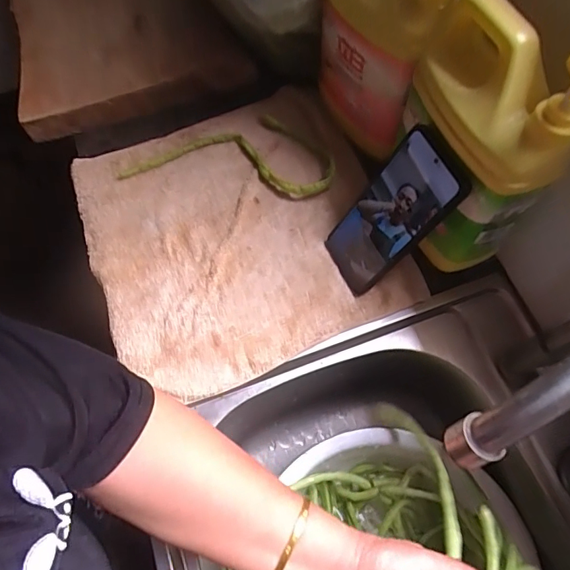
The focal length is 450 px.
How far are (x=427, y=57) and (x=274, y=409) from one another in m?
0.39

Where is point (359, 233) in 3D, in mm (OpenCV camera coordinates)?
(75, -51, 453)

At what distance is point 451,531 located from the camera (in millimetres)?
350

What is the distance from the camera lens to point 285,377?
0.46m

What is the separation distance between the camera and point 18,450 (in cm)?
23.4

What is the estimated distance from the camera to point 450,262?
1.447 feet

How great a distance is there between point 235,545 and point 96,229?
365 millimetres

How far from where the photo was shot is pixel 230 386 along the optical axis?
444mm

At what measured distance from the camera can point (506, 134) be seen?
31.7cm

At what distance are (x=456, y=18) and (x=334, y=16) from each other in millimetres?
155

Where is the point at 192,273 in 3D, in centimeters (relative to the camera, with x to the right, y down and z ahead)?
(-10.0, -1.3, 48.9)

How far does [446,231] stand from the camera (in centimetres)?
42.1

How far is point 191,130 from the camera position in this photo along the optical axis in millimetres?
566

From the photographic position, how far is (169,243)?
0.50 meters

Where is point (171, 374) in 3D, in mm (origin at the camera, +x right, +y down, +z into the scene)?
(-113, 88, 445)

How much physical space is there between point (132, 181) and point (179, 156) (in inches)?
2.51

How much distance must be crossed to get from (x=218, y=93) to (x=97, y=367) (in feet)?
1.41

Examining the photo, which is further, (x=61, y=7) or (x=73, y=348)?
(x=61, y=7)

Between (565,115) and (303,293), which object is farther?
(303,293)

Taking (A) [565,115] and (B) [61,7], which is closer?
(A) [565,115]

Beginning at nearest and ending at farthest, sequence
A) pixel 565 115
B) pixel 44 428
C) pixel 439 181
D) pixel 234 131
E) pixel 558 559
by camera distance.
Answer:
1. pixel 44 428
2. pixel 565 115
3. pixel 439 181
4. pixel 558 559
5. pixel 234 131

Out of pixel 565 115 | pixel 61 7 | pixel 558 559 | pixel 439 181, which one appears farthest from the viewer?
pixel 61 7

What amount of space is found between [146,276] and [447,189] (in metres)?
0.32
